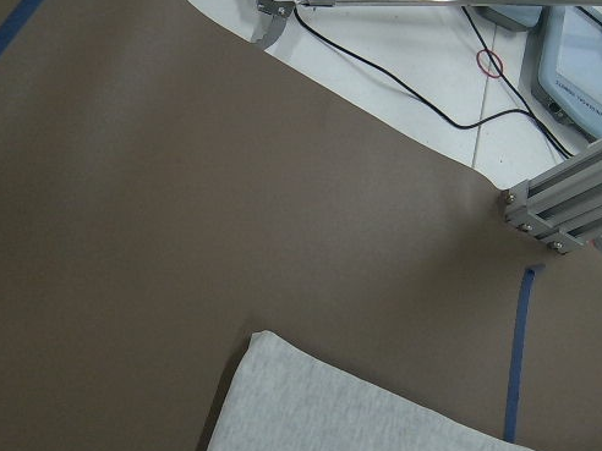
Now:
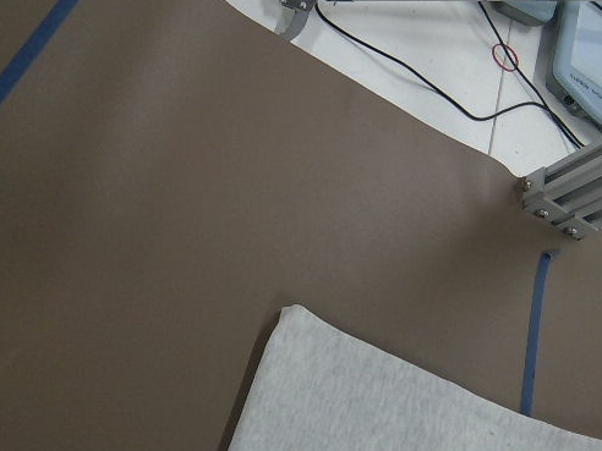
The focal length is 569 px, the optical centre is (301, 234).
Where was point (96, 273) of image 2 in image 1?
[49, 301]
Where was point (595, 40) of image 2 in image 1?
[581, 46]
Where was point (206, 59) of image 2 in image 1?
[173, 69]
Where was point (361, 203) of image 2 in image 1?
[337, 220]
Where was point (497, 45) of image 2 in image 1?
[481, 51]
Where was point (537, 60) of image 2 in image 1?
[522, 66]
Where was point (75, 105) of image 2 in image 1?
[29, 120]
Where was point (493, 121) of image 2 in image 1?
[478, 129]
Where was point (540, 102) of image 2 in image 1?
[525, 109]
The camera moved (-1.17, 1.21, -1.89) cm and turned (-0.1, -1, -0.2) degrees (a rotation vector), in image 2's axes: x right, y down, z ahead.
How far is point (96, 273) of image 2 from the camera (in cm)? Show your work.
Match in image 1: (49, 301)
Lens distortion: small
Corrected for the turn = (49, 301) rotated by (0.1, 1, 0.2) degrees = (61, 299)
Disparity in x = 61 - 96 = -35 px
Pixels from centre = 61 - 301 = -240 px
Depth = (focal length · move right - pixels from centre · move ahead) / disparity = (569 · (-1.17) - (-240) · (-1.89)) / (-35) = (-665.73 - 453.6) / (-35) = -1119.33 / (-35) = 32.0 cm
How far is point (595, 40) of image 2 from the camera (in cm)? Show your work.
Match in image 1: (581, 46)
Lens distortion: small
Corrected for the turn = (581, 46) rotated by (0.1, 1, 0.2) degrees = (594, 44)
Disparity in y = 44 - 40 = 4 px, too small to triangulate
Depth ≈ 77.6 cm
